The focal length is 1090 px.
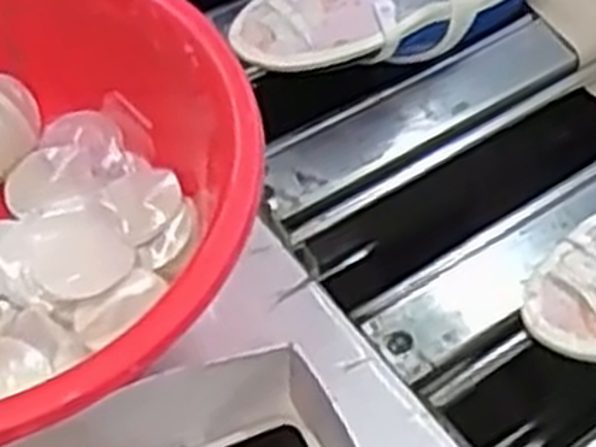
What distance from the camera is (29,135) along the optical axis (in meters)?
0.61

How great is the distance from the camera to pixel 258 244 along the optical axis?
59.3 cm

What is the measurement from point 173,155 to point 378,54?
0.15 metres

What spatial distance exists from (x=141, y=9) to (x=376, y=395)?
0.761 feet

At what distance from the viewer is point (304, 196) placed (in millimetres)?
669

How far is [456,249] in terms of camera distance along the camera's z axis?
650mm

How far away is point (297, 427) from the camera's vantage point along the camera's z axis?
0.52 m

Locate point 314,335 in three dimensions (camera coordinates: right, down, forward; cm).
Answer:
(0.9, 5.7, 56.6)

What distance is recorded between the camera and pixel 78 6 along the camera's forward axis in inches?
23.16

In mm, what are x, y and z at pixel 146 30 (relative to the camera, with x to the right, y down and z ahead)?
(-79, -102, 572)

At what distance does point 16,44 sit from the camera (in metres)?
0.61

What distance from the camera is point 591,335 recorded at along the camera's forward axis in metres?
0.54

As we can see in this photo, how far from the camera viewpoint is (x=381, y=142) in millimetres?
698

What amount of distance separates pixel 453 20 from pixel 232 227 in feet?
1.00

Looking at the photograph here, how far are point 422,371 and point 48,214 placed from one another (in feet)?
0.70

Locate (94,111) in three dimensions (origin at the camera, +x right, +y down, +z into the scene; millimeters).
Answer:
(-115, -64, 625)
